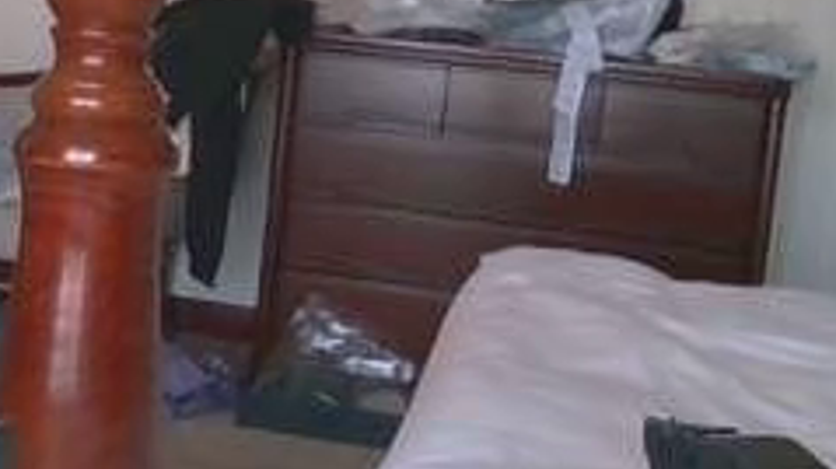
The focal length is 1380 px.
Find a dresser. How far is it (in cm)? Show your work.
Position in the image: (414, 145)
Edge pixels: (273, 184), (767, 235)
Span in the image = √((767 − 273)² + (235 − 184)²) = 497 px
Physical span ≈ 115.0 cm
Distance from the camera = focal length × physical span / span in the image = 1380 × 115.0 / 497 = 319.3 cm
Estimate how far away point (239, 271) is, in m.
3.542
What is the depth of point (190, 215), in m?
3.079
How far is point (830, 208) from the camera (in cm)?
355.0
